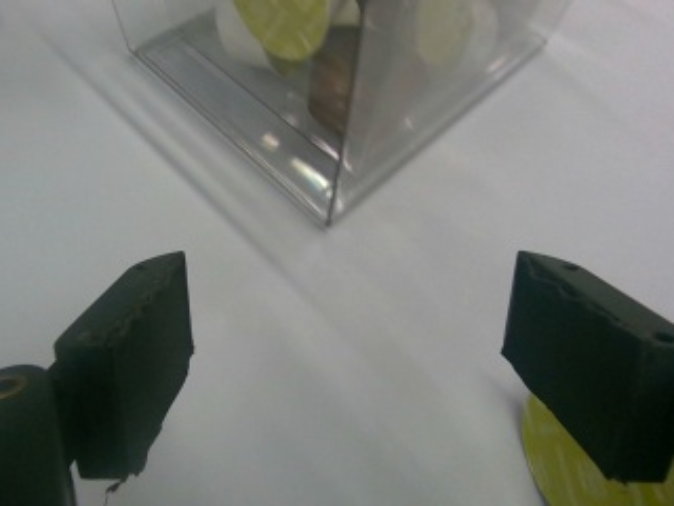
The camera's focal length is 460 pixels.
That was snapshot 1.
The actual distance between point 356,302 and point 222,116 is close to one hundred nineteen millimetres.
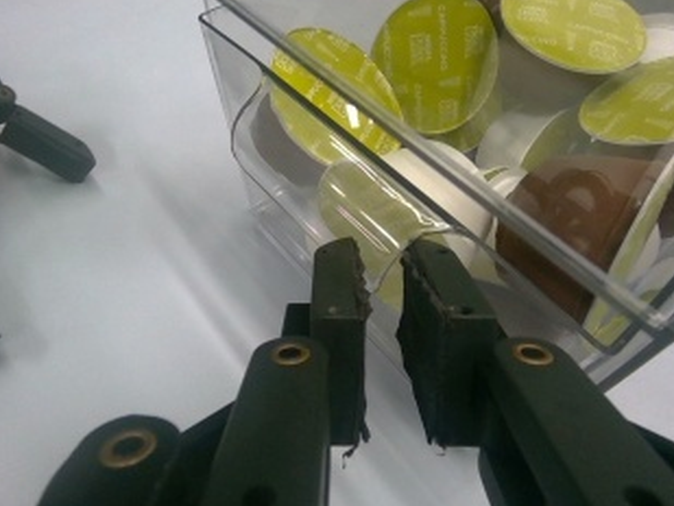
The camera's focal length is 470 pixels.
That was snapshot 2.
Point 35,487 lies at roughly one hundred sixty-nine millimetres from the camera.
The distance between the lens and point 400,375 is one hundred ninety-two millimetres.
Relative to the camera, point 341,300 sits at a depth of eighty-two millimetres.
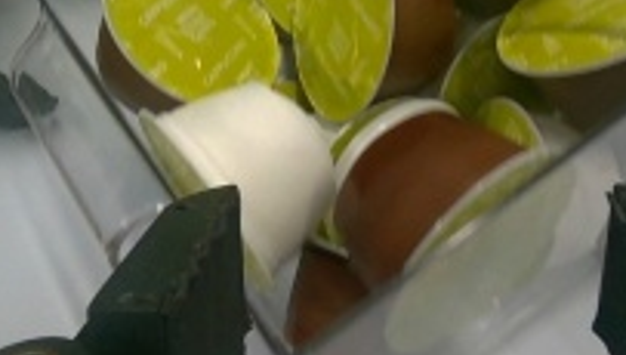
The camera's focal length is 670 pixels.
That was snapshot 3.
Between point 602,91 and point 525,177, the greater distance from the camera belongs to point 602,91.
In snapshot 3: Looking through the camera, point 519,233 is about one hundred twenty-eight millimetres away.
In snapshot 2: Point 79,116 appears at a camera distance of two hundred eighty-one millimetres.
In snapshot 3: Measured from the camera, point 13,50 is three hundred seven millimetres away.
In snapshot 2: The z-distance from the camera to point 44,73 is three hundred five millimetres.
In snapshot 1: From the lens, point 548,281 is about eighty-eight millimetres away.
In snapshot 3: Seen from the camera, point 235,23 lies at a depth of one hundred ninety-five millimetres.
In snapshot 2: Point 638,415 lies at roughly one hundred eighty-three millimetres from the camera.
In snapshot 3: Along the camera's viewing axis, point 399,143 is one hundred thirty-eight millimetres out.
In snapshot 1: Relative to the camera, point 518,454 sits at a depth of one hundred seventy-three millimetres.
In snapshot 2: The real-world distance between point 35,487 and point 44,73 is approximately two hundred fifty-six millimetres.
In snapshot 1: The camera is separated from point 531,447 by one hundred seventy millimetres.
